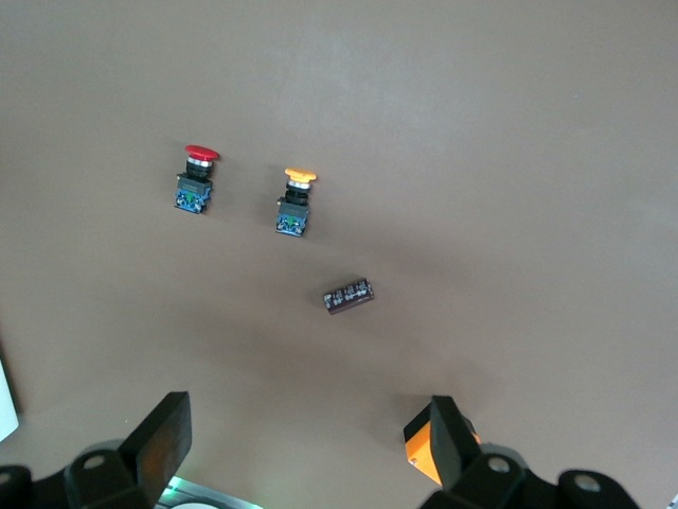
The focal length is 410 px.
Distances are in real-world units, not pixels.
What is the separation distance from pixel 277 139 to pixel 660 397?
2.098 feet

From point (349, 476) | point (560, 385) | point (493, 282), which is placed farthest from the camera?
point (349, 476)

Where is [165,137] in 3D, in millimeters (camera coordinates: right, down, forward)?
(-220, -148, 509)

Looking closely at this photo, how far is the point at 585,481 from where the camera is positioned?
95 mm

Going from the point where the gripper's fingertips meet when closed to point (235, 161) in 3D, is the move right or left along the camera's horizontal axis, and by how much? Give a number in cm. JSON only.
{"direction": "left", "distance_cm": 12.2}

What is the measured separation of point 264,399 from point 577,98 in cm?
57.2

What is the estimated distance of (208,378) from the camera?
595mm

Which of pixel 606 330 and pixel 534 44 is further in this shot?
pixel 606 330

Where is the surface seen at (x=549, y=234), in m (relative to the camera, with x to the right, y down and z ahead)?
(0.267, -0.027, 0.525)

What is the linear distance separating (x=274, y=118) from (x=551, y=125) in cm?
33.5

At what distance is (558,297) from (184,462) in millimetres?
605

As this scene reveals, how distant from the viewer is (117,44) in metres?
0.483

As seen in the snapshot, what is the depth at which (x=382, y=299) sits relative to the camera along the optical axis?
1.819ft

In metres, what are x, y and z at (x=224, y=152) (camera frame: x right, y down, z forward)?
(-0.147, -0.130, 0.512)

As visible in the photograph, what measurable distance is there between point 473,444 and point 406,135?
0.436m

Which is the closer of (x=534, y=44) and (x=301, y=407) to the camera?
(x=534, y=44)

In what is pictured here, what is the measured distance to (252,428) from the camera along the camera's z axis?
24.17 inches

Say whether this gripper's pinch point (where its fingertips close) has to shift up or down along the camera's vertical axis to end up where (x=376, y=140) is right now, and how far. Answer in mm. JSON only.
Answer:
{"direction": "up", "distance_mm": 201}

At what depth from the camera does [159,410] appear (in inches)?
5.19

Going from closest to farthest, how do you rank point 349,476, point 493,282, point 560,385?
1. point 493,282
2. point 560,385
3. point 349,476

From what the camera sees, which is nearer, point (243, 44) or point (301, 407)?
point (243, 44)

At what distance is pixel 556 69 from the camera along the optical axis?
0.475 metres

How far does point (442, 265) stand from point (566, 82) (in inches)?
10.30

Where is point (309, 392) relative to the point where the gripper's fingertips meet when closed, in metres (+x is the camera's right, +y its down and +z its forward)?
(-0.035, 0.139, 0.431)

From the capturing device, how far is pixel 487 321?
558 mm

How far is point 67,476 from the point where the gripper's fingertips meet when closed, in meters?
0.085

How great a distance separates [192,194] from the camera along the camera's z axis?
19.63 inches
